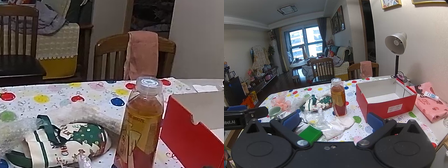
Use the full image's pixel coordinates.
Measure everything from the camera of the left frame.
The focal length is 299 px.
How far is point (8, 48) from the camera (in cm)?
193.0
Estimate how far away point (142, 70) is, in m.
1.387
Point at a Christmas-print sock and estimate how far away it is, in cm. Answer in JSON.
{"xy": [71, 145], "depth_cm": 52.8}
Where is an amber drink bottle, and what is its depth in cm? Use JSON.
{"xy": [139, 129], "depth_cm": 47.1}
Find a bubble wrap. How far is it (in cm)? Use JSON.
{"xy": [3, 137], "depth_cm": 54.3}
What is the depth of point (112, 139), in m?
0.592
